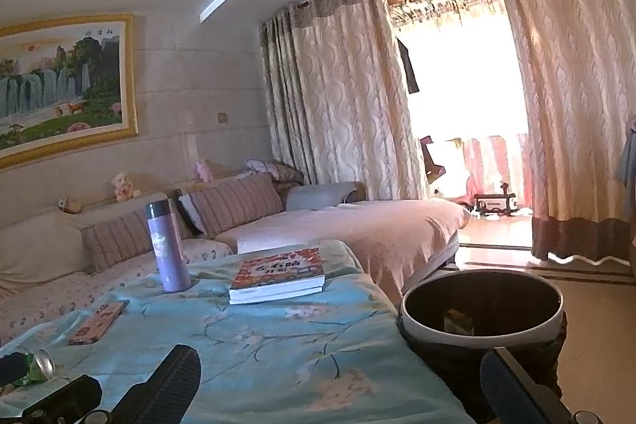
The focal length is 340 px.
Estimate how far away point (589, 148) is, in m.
1.421
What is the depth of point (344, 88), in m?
2.346
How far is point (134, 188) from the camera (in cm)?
210.5
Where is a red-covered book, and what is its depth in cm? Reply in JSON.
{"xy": [296, 273], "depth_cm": 56.6}
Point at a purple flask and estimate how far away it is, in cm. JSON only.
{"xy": [159, 212], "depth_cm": 60.5}
